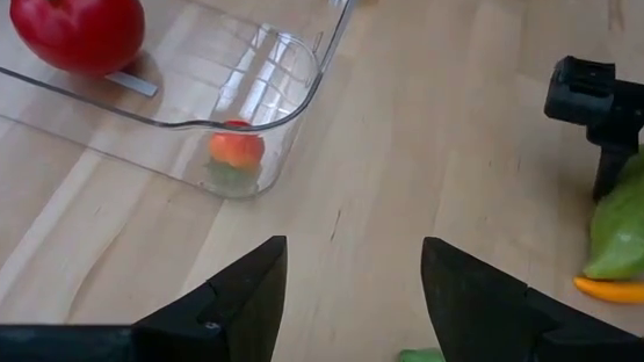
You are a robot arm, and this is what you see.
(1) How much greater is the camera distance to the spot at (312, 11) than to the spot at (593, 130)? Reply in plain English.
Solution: Compared with the spot at (593, 130), the spot at (312, 11) is farther from the lens by 7.8 cm.
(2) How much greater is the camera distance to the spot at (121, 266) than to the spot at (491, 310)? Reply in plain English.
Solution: Compared with the spot at (491, 310), the spot at (121, 266) is farther from the lens by 14.7 cm.
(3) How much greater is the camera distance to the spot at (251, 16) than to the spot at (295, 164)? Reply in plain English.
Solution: Compared with the spot at (295, 164), the spot at (251, 16) is farther from the lens by 4.6 cm.
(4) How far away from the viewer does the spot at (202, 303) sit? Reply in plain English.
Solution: Seen from the camera, the spot at (202, 303) lies at a depth of 6.5 cm.
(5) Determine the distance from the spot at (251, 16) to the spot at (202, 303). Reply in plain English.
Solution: Straight-line distance, the spot at (251, 16) to the spot at (202, 303): 29.3 cm.
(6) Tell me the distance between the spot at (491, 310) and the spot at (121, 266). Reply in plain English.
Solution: distance from the spot at (491, 310) to the spot at (121, 266) is roughly 21.1 cm
